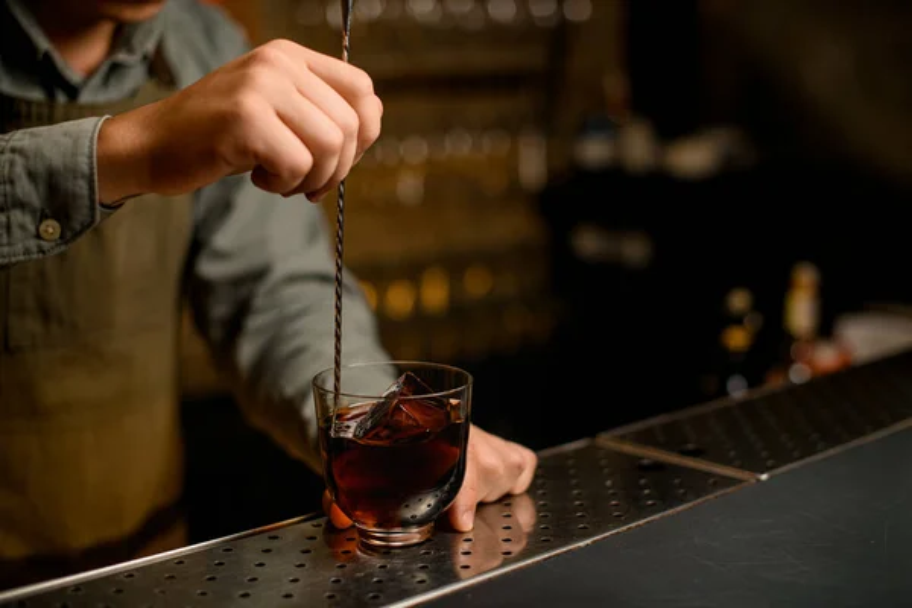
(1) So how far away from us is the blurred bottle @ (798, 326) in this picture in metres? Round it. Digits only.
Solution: 1.71
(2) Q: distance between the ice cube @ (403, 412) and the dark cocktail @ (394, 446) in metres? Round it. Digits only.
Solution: 0.02
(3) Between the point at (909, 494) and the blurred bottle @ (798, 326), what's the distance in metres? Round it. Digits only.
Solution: 0.78
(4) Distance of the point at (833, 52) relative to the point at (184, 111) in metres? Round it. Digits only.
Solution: 1.68
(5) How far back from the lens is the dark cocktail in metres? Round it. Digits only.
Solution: 0.82
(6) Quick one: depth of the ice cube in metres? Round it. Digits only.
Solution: 0.83
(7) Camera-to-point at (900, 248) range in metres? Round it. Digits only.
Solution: 2.13
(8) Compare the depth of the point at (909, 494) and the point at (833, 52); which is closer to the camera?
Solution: point at (909, 494)
